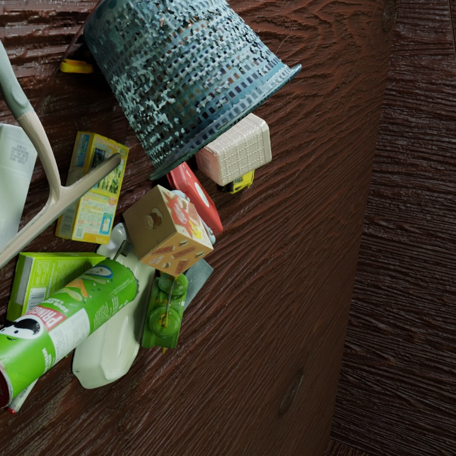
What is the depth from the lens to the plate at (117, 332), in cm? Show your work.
Opposite edges: (123, 223), (85, 388)
Actual size parallel to the image plane ≈ 26.2 cm
Apparent size = √((123 − 85)² + (388 − 223)²) = 169 px
Focal length ≈ 580 px
Distance from the camera = focal length × actual size / apparent size = 580 × 26.2 / 169 = 89.9 cm
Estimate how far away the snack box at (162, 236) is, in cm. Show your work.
Opposite edges: (140, 198), (191, 266)
Actual size parallel to the image plane ≈ 12.8 cm
Apparent size = √((191 − 140)² + (266 − 198)²) = 85 px
Distance from the camera = focal length × actual size / apparent size = 580 × 12.8 / 85 = 87.3 cm
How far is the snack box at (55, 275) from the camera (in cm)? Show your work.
Opposite edges: (7, 321), (103, 255)
Actual size parallel to the image plane ≈ 15.1 cm
Apparent size = √((103 − 7)² + (321 − 255)²) = 116 px
Distance from the camera = focal length × actual size / apparent size = 580 × 15.1 / 116 = 75.5 cm
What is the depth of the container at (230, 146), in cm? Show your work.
Opposite edges: (202, 172), (267, 124)
Actual size parallel to the image plane ≈ 14.3 cm
Apparent size = √((267 − 202)² + (172 − 124)²) = 81 px
Distance from the camera = focal length × actual size / apparent size = 580 × 14.3 / 81 = 102.4 cm
